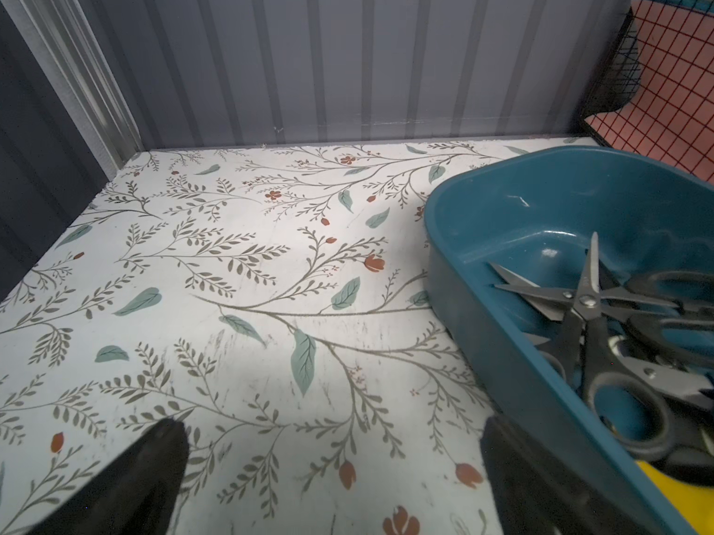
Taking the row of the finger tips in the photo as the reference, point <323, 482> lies below it.
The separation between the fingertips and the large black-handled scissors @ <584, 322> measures 0.165 metres.
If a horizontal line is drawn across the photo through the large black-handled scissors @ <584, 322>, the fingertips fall below it.
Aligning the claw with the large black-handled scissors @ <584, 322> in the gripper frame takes 0.143 metres right and 0.024 metres down.
